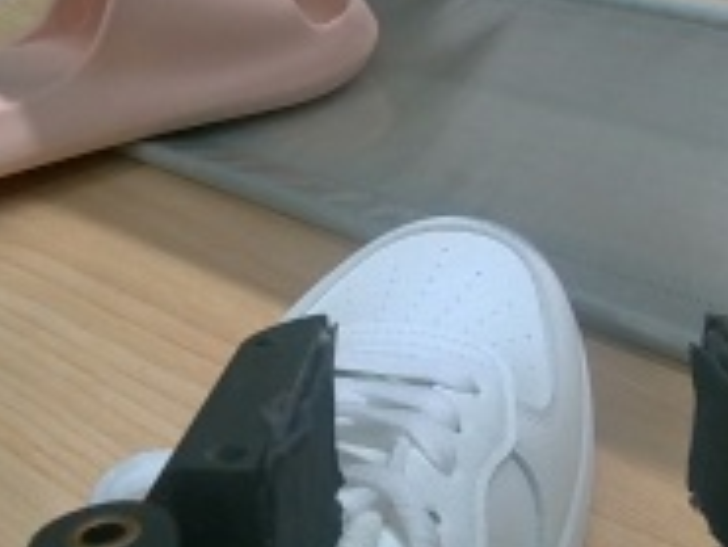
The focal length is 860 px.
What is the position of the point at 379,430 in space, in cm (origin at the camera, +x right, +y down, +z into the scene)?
(0.3, 3.0, 16.1)

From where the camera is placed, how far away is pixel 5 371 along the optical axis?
31.2 centimetres

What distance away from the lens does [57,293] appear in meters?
0.345

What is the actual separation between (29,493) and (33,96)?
19.8cm

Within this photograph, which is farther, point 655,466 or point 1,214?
point 1,214

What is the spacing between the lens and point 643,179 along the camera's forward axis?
35.3cm

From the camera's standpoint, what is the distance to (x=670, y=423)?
0.836 ft

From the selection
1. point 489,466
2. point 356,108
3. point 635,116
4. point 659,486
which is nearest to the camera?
point 489,466

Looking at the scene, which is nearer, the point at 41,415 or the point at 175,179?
the point at 41,415

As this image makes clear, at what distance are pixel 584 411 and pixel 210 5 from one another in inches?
10.69

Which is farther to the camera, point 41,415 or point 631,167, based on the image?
point 631,167

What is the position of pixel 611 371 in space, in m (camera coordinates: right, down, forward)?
(0.082, 0.032, 0.274)

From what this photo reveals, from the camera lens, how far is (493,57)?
1.483 ft

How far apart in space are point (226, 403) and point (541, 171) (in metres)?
0.298

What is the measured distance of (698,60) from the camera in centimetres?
42.5

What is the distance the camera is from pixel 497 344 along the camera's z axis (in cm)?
20.3

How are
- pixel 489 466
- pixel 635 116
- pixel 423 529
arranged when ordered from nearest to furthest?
pixel 423 529 < pixel 489 466 < pixel 635 116

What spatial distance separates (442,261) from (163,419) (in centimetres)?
11.1

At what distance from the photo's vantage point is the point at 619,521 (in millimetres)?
230

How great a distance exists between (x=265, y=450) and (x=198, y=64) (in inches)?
13.74

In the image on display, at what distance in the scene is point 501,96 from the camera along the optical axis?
419 millimetres

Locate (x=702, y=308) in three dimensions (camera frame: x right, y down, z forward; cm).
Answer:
(11.8, 1.2, 28.8)

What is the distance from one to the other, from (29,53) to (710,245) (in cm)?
32.3
